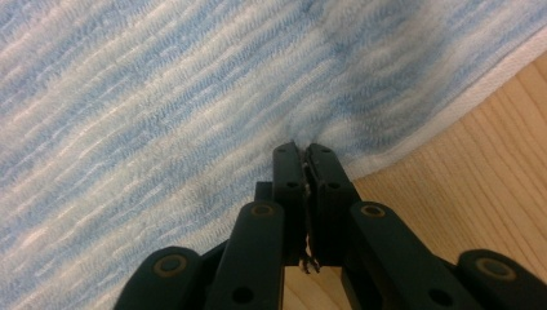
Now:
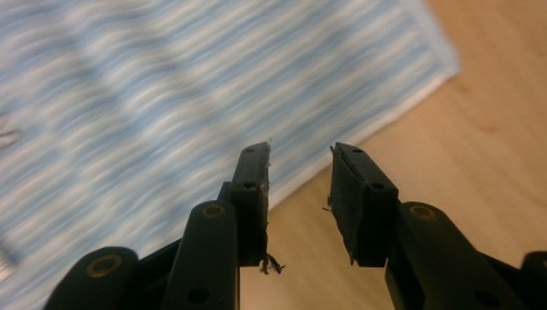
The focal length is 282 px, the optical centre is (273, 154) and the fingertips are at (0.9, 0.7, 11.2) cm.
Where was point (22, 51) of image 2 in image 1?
out of view
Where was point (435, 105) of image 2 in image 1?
[505, 99]
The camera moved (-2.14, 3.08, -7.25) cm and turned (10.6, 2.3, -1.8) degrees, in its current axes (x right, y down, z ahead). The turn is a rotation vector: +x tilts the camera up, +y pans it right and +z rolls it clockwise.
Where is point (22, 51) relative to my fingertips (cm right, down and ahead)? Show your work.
Match in image 1: out of view, so can't triangulate
Depth ≈ 16.9 cm
Right of the camera ≈ -15.2 cm
Down from the camera ≈ -6.3 cm
Offset = (right, down, depth) − fingertips = (-15.2, -6.3, 16.9) − (0.9, 0.7, 11.2) = (-16.1, -7.0, 5.7) cm
Between the fingers? no
